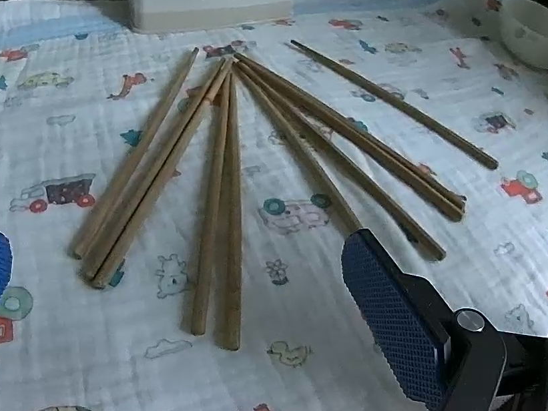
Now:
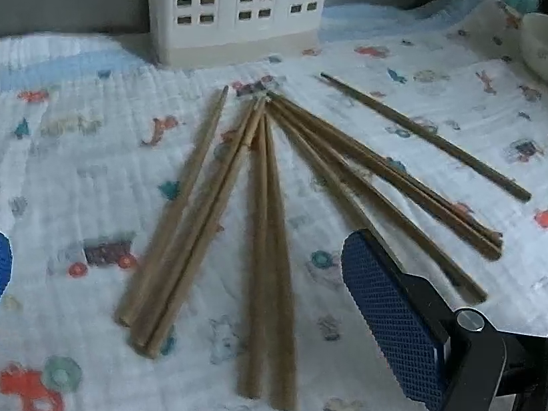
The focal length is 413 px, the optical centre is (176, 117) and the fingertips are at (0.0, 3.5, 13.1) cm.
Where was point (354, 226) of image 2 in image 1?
[311, 180]
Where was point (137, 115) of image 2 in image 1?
[108, 72]
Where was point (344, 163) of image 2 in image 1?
[304, 120]
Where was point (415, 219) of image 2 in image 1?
[372, 174]
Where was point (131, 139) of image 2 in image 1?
[100, 93]
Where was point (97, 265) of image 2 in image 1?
[56, 203]
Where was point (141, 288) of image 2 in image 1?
[96, 224]
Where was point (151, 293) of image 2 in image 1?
[105, 229]
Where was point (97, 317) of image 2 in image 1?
[52, 250]
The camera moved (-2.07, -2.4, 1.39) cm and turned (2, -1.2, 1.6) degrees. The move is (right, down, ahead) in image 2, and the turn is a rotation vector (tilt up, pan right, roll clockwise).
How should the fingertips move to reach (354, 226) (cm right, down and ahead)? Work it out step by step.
Match in image 1: (311, 180)
Lens distortion: too large to triangulate
Depth by eye ≈ 24.3 cm
Right of the camera ≈ 11.5 cm
Down from the camera ≈ 7.1 cm
Offset = (right, down, depth) - fingertips = (11.5, 7.1, 24.3) - (0.0, 3.5, 13.1) = (11.5, 3.6, 11.2) cm
Between the fingers? no
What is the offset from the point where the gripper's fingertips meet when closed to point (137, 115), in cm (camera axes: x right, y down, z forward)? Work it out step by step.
Match in image 1: (108, 72)
Lens distortion: small
Without the rotation = (108, 72) rotated by (-2, 1.2, -1.6) degrees = (116, 88)
Disparity in y = 88 - 115 = -27 px
Pixels from centre = 88 - 117 = -29 px
Depth = (focal length · move down - pixels from centre · move ahead) / disparity = (413 · (-2.4) - (-29) · 1.39) / (-27) = (-991.2 - (-40.31)) / (-27) = -950.89 / (-27) = 35.2 cm
Right of the camera = (x - centre x) · depth / focal length = (137 - 176) · 35.2 / 413 = -3.3 cm
Down from the camera = (y - centre y) · depth / focal length = (115 - 117) · 35.2 / 413 = -0.2 cm
Offset = (right, down, depth) - fingertips = (-3.3, -0.2, 35.2) - (0.0, 3.5, 13.1) = (-3.3, -3.7, 22.1) cm
Between the fingers? no
